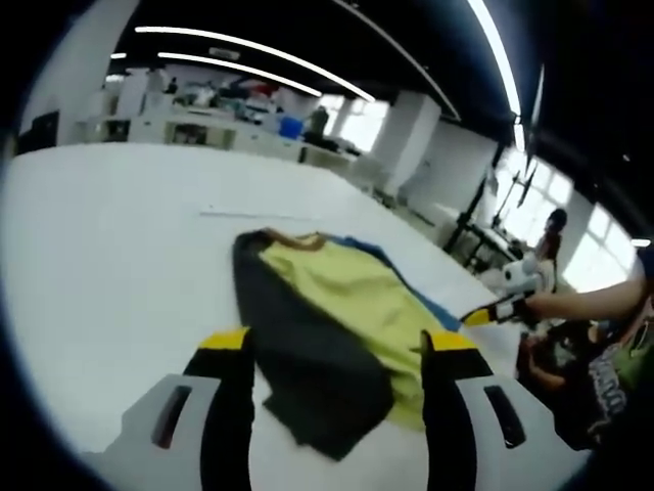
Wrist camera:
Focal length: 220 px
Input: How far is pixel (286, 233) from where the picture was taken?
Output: 16.4in
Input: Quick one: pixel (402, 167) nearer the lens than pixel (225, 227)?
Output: no
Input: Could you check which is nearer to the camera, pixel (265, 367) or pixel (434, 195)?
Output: pixel (265, 367)
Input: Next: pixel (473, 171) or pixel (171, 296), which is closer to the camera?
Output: pixel (171, 296)
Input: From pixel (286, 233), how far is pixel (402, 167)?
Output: 157.8in
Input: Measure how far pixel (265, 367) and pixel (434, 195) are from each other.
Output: 188.5in
